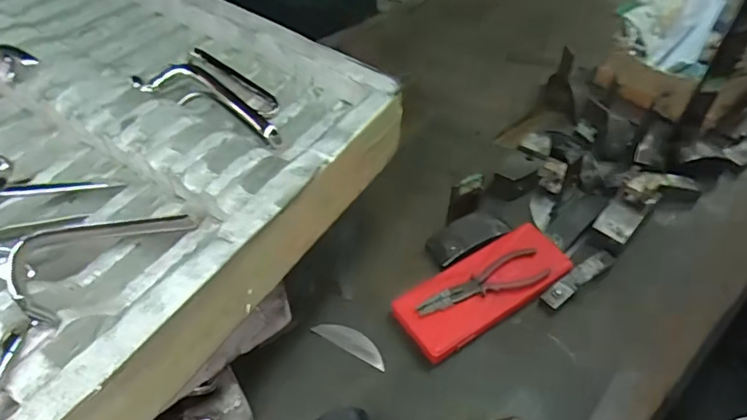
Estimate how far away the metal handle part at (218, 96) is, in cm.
41.6
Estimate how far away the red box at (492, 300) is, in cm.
68.9
